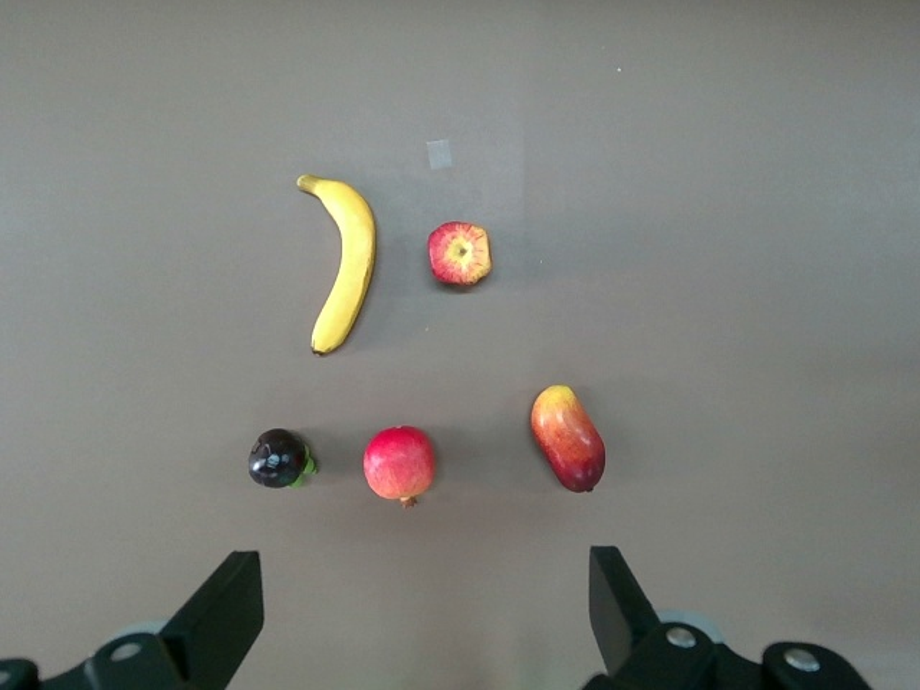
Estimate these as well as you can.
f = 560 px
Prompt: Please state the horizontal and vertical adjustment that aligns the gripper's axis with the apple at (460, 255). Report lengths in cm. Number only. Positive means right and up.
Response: [0.6, 12.4]

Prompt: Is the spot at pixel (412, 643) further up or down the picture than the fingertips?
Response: down

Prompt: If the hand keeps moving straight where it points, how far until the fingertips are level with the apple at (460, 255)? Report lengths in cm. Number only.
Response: 42.0

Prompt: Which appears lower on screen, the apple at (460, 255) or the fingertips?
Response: the fingertips

